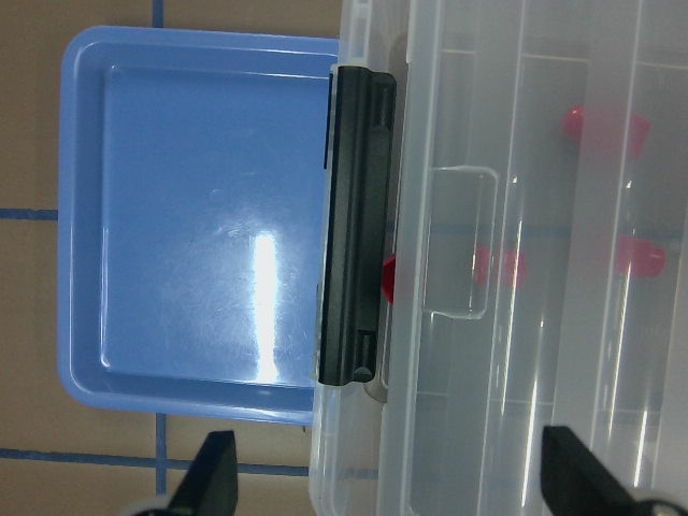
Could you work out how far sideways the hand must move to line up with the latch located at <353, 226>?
0.4 in left.
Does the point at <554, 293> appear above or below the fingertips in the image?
Above.
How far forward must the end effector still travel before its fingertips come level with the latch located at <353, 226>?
4.8 in.
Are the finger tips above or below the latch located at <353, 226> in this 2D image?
Below.
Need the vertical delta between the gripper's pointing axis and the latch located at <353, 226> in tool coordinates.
2.5 in up.
